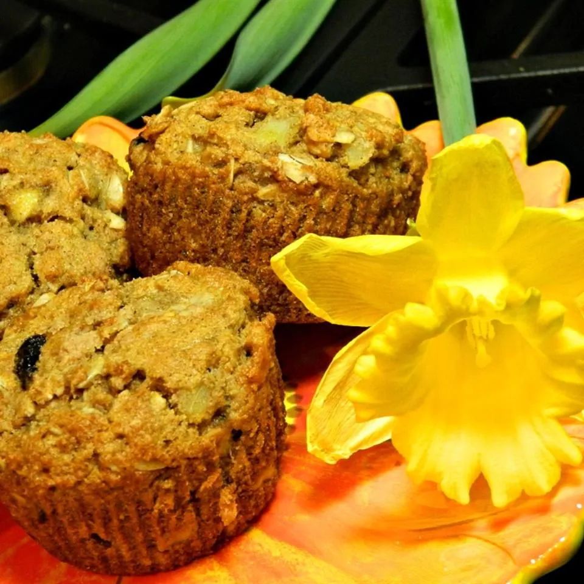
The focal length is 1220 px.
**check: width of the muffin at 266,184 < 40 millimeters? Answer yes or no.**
no

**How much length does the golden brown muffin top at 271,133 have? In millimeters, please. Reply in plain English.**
Roughly 65 millimeters at its longest.

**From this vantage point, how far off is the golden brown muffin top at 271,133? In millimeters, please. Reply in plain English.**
It's about 292 millimeters away.

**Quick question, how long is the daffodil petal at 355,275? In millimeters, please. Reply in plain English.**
Around 33 millimeters, longest side.

